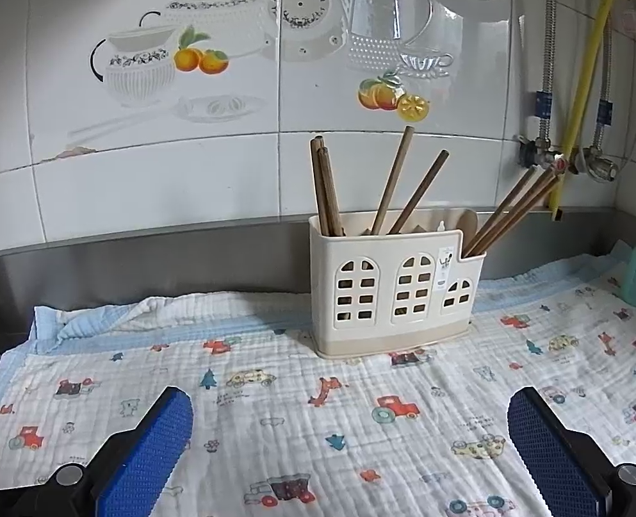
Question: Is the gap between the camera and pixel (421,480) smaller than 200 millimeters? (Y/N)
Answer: N

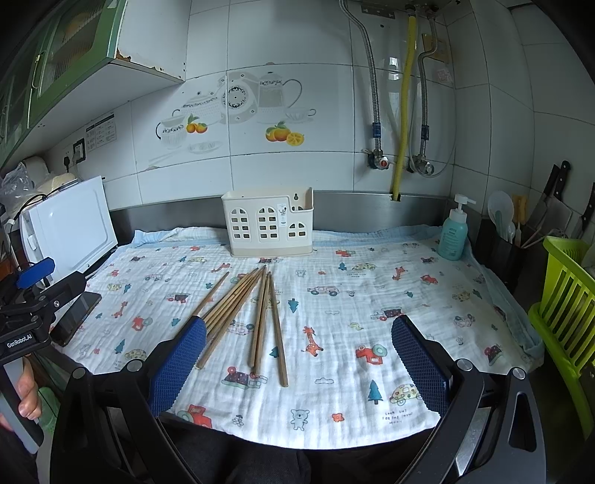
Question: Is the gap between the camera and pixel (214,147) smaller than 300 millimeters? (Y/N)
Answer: N

